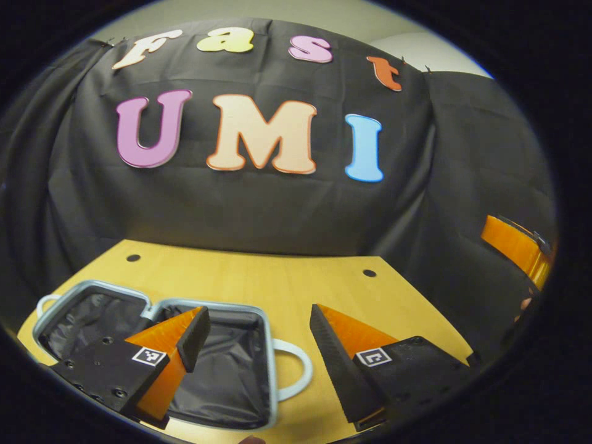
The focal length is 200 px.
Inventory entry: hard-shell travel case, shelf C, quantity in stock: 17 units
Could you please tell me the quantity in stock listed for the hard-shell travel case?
17 units
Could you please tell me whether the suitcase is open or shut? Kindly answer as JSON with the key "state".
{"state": "open"}
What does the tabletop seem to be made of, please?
Light-coloured wood
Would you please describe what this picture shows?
A fisheye view shows a two-jawed gripper with orange and black fingers over a table holding an open pale blue suitcase, with colourful letters spelling "Fast UMI" on a black cloth behind.
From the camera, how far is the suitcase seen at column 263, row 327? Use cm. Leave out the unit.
29.6
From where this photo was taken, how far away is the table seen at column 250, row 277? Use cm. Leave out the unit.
53.3
